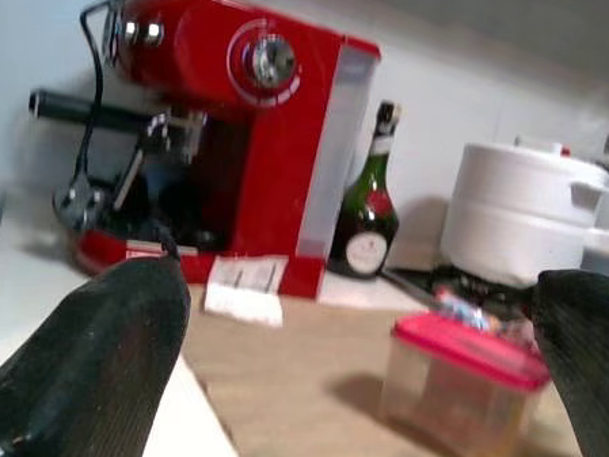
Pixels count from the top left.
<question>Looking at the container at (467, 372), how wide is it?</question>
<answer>~0.086 metres.</answer>
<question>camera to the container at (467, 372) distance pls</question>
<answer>~0.310 metres.</answer>
